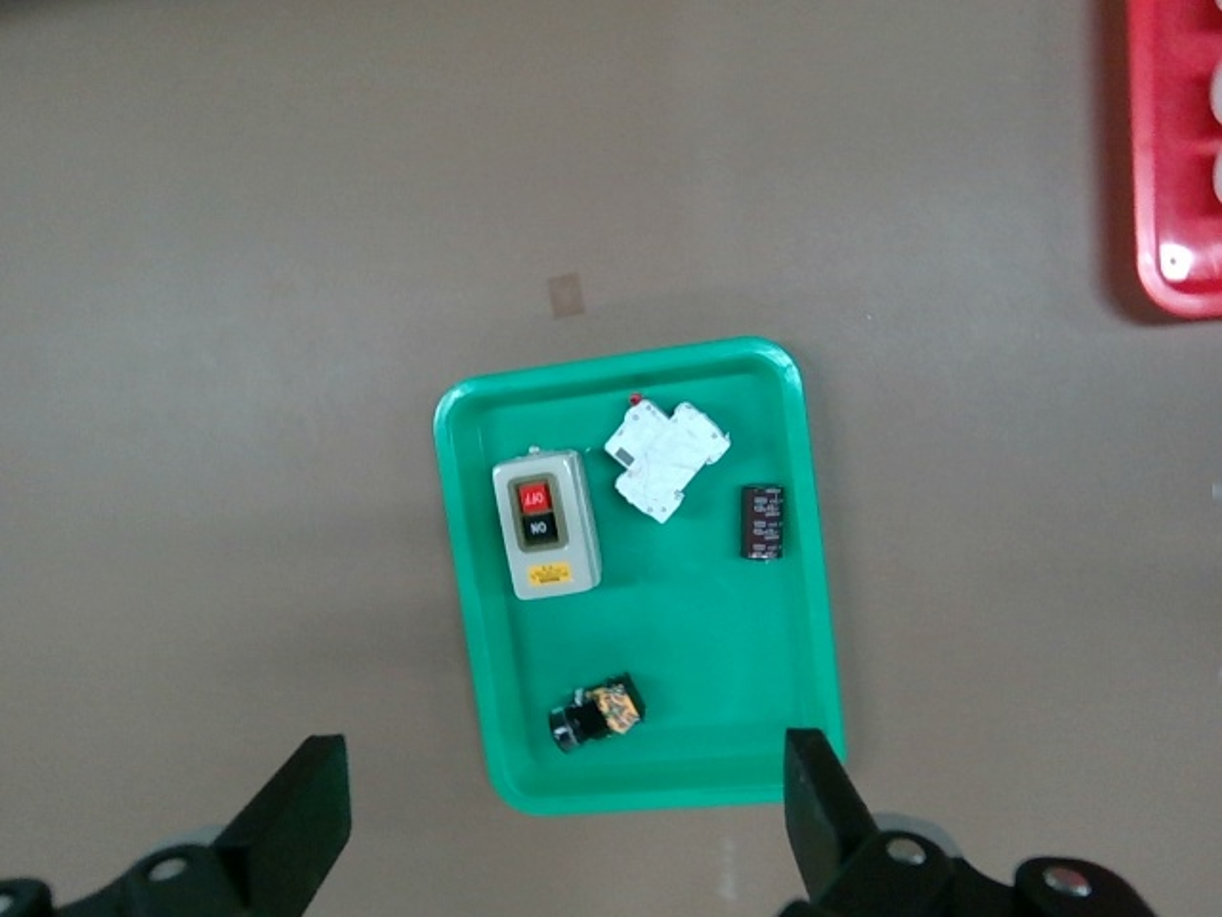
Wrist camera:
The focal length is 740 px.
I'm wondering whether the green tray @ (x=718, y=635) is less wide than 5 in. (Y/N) N
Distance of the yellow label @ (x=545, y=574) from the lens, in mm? around 512 mm
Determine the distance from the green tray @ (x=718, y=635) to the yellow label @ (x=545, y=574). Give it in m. around 0.14 m
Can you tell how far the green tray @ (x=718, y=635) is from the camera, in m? around 0.55 m
